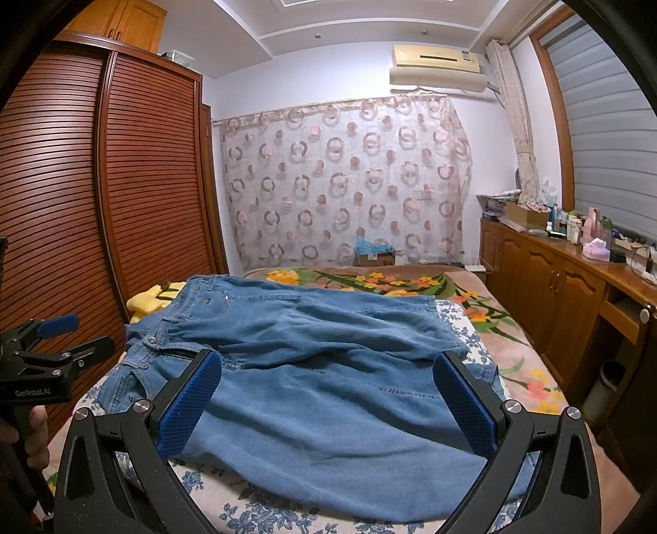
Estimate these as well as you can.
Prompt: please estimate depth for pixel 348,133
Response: From the viewpoint of this photo, pixel 348,133 is 184 centimeters away.

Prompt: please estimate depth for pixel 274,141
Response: From the viewpoint of this photo, pixel 274,141 is 196 centimeters away.

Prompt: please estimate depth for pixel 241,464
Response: From the viewpoint of this photo, pixel 241,464 is 18 centimeters away.

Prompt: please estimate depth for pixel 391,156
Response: From the viewpoint of this photo, pixel 391,156 is 183 centimeters away.

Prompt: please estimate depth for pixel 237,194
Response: From the viewpoint of this photo, pixel 237,194 is 218 centimeters away.

